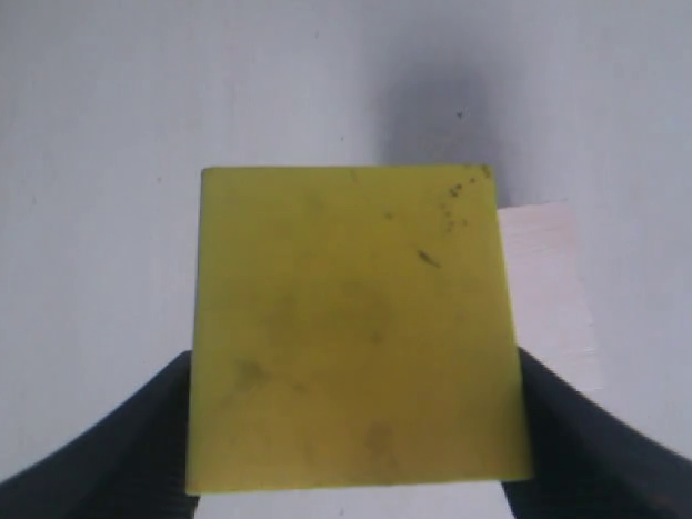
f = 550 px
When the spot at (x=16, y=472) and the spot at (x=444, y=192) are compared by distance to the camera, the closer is the spot at (x=444, y=192).
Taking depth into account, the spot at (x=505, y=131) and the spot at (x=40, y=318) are 30 centimeters apart.
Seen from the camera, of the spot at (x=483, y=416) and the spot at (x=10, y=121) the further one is the spot at (x=10, y=121).
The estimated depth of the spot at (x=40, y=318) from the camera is 33 centimeters.
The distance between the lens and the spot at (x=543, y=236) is 24 centimeters.
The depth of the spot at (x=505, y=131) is 32 centimeters.
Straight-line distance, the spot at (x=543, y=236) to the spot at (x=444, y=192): 15 centimeters.
